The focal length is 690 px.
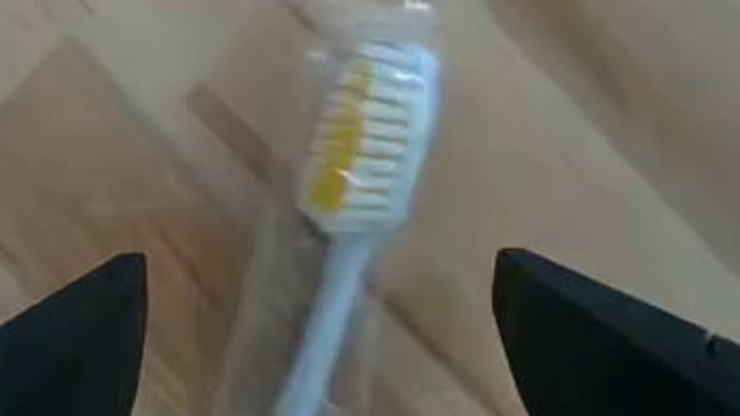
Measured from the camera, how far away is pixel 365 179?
0.381 feet

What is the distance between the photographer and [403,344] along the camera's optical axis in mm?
124

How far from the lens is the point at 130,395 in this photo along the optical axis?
0.306ft

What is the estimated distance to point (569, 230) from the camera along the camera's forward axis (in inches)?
4.83

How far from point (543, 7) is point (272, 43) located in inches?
1.78

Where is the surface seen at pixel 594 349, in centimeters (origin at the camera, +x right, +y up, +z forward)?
(2.5, -1.6, 8.5)

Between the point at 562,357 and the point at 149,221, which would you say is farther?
the point at 149,221

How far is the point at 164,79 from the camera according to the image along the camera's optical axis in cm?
11.3

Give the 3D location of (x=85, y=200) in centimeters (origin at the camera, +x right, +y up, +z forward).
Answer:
(-5.0, 0.1, 11.5)

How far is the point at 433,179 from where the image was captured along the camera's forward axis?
0.392 ft

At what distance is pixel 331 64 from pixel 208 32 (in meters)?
0.022

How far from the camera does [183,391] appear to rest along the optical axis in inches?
4.81

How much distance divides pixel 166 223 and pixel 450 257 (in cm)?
4.9

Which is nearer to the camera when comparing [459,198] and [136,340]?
[136,340]

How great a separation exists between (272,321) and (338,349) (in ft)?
0.041

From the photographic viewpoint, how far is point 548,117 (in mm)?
119

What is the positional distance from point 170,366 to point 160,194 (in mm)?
31

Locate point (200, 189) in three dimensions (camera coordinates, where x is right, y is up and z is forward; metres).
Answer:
(-0.030, 0.003, 0.117)

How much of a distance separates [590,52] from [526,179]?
0.077 ft

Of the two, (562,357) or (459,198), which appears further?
(459,198)

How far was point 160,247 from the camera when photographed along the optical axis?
0.386 ft
